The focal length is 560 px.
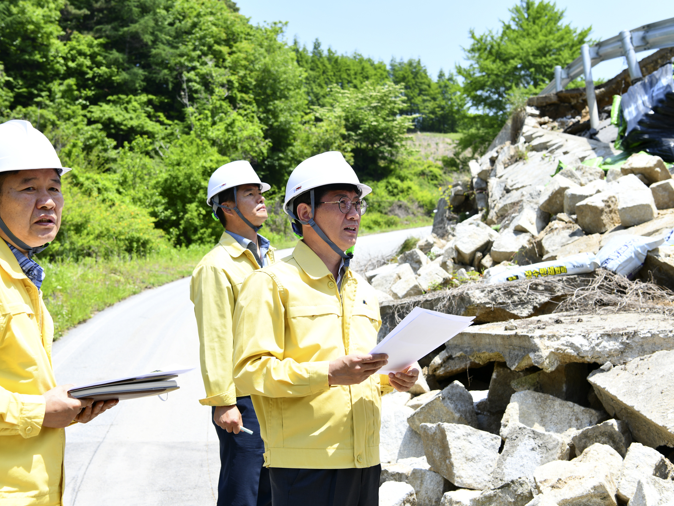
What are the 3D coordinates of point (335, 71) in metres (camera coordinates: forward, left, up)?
(52.02, 0.15, 16.75)

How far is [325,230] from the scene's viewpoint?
217 cm

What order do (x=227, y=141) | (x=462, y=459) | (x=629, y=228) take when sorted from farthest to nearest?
1. (x=227, y=141)
2. (x=629, y=228)
3. (x=462, y=459)

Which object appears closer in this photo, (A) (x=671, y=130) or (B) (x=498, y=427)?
(B) (x=498, y=427)

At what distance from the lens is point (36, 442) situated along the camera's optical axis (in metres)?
1.72

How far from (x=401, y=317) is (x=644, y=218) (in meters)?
2.88

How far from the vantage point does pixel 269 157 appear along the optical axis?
29.9m

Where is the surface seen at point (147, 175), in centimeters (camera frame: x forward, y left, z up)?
(2283, 779, 319)

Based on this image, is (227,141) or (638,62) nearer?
(638,62)

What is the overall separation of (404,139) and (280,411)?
3725 cm

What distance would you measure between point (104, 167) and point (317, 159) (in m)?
23.9

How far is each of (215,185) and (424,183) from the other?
117 ft

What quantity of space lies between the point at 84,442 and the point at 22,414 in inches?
160

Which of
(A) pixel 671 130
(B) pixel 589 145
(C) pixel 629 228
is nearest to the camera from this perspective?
(C) pixel 629 228

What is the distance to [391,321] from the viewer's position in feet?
18.8

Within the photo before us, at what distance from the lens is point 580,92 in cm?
1290

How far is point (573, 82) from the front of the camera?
85.7 ft

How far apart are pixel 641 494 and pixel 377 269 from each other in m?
5.81

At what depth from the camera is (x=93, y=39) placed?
93.4 ft

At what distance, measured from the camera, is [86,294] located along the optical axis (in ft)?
35.8

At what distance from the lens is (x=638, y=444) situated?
3.17 m

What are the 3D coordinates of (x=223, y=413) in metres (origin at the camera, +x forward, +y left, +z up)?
(2.74, 0.55, -0.78)

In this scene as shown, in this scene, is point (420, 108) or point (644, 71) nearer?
point (644, 71)
